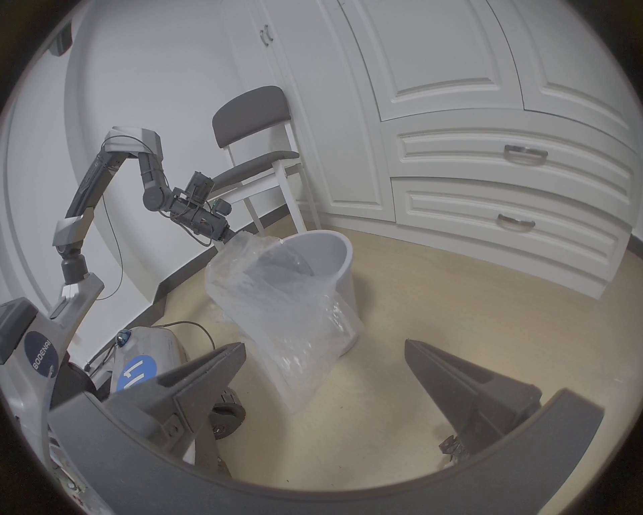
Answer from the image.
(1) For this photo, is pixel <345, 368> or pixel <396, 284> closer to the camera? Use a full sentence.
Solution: Out of pixel <345, 368> and pixel <396, 284>, closest to the camera is pixel <345, 368>.
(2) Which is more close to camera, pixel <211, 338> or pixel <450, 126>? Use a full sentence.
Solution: Of pixel <211, 338> and pixel <450, 126>, the camera is closer to pixel <450, 126>.
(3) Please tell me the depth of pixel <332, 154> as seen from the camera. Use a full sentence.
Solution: From where the picture was taken, pixel <332, 154> is about 65.5 centimetres away.
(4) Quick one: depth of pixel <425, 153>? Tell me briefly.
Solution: The camera depth at pixel <425, 153> is 39.9 centimetres.
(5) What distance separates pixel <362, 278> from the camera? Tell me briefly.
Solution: Pixel <362, 278> has a depth from the camera of 57.1 centimetres.
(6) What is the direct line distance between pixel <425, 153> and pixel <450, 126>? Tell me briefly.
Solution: The estimated distance from pixel <450, 126> to pixel <425, 153> is 10.7 centimetres.
